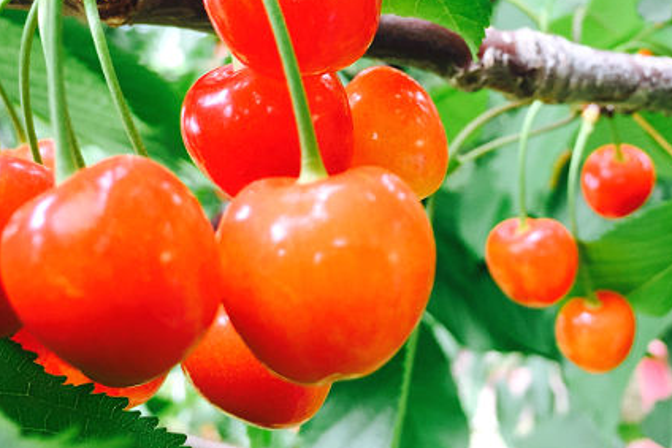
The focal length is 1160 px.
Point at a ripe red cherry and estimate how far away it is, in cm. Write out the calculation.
Position in the image: (113, 269)
Endpoints: (73, 174), (157, 375)
Span in the image = sqrt((157 - 73)^2 + (375 - 174)^2) = 218 px
Physical span ≈ 2.1 cm
Distance from the camera = focal length * physical span / span in the image = 1160 * 2.1 / 218 = 11.2 cm
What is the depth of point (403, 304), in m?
0.118
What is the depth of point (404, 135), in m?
0.151
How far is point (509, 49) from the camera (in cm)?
22.9
